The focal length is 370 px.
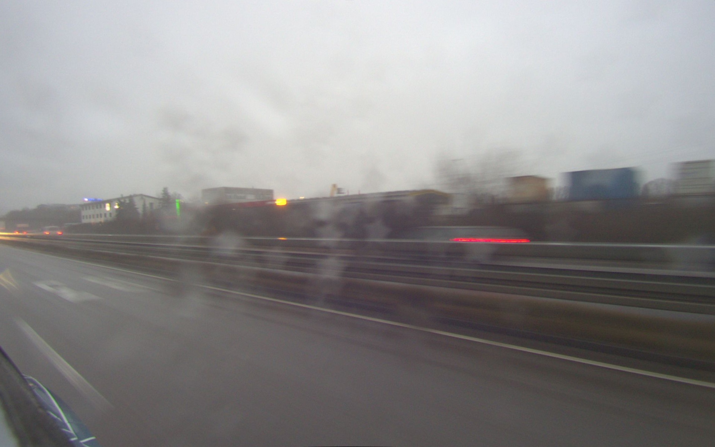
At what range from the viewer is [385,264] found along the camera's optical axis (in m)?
6.92

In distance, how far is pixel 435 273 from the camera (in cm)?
627

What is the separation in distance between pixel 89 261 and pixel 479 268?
18.4 meters

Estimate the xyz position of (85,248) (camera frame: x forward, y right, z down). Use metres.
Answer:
(19.76, -14.15, 1.34)

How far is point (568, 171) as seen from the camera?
33554 mm

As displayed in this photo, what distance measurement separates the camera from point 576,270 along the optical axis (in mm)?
5441

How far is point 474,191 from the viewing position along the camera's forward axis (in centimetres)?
2258

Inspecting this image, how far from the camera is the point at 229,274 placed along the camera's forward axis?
1034cm

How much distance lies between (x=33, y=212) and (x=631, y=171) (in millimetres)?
37885

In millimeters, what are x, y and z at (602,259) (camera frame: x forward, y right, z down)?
(4819, 3251, 463)

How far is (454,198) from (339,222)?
835 centimetres

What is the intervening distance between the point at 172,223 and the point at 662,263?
53629 millimetres

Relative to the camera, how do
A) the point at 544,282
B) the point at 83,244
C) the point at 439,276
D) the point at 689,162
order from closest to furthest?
the point at 544,282
the point at 439,276
the point at 83,244
the point at 689,162

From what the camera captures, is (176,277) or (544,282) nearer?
(544,282)

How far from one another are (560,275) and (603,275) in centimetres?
76

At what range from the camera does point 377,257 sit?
778 cm

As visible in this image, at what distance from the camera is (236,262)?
10.1m

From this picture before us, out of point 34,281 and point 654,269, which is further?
point 34,281

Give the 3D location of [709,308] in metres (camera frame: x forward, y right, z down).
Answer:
(4.06, 3.90, 0.92)

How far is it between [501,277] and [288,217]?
98.9 feet

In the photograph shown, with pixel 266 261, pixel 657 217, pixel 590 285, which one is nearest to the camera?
pixel 590 285

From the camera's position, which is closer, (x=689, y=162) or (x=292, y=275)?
(x=292, y=275)

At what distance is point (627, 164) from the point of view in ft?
101
